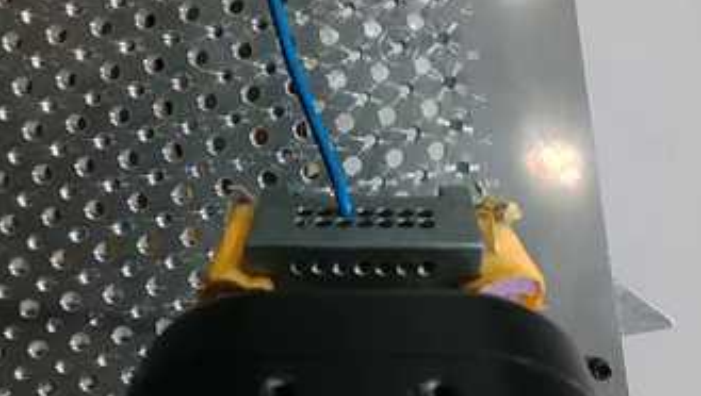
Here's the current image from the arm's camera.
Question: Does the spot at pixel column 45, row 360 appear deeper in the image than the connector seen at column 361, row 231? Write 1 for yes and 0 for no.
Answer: 1

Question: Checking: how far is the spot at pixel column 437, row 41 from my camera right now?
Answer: Along the camera's viewing axis, the spot at pixel column 437, row 41 is 30.0 centimetres out.

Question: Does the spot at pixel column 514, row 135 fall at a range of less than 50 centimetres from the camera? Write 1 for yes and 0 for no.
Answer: 1

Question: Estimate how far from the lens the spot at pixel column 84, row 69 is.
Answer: The camera sees the spot at pixel column 84, row 69 at a depth of 29.9 centimetres.

